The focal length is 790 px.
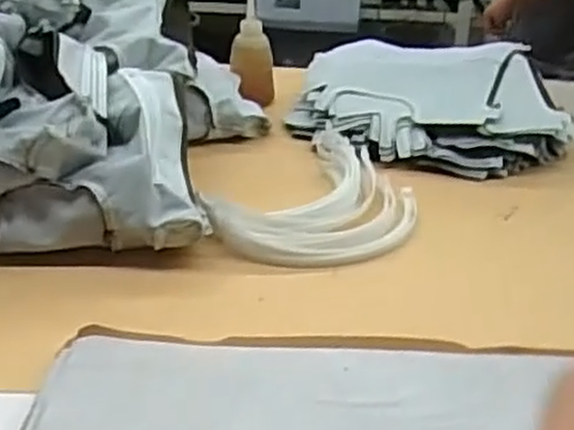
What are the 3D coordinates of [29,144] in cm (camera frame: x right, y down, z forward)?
(-23.8, -6.6, 75.4)

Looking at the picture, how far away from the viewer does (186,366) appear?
61.5 centimetres

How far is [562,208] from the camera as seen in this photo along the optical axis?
2.868 ft

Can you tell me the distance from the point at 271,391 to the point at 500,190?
1.470 ft

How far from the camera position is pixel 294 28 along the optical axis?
215.6 centimetres

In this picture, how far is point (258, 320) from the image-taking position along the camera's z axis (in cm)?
70.7

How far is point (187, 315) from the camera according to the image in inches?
28.16

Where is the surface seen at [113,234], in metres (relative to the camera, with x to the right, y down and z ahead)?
(-0.165, 0.018, 0.772)

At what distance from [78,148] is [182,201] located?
0.113 metres

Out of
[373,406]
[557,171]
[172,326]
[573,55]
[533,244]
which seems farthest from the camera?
[573,55]

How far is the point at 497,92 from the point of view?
101.3 centimetres

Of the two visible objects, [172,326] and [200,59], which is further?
[200,59]

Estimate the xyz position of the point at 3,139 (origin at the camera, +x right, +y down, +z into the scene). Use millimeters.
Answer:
(-270, -73, 780)

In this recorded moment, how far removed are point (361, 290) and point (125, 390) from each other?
0.811 feet

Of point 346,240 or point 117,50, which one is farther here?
point 117,50

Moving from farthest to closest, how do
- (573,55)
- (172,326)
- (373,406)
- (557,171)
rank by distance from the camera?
1. (573,55)
2. (557,171)
3. (172,326)
4. (373,406)

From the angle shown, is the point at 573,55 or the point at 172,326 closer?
the point at 172,326

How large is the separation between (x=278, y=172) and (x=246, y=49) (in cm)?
21.3

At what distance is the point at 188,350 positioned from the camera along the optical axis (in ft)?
2.055

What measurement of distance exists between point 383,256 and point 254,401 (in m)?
0.260

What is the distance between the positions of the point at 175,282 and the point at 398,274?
0.214 m

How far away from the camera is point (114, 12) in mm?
1010

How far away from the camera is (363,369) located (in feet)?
2.017
